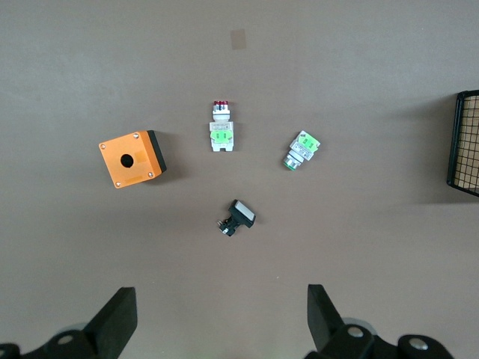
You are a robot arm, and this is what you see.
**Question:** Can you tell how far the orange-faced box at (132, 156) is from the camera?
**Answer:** About 45.4 centimeters from the camera.

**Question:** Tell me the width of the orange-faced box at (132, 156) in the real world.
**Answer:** The orange-faced box at (132, 156): about 8.8 centimeters.

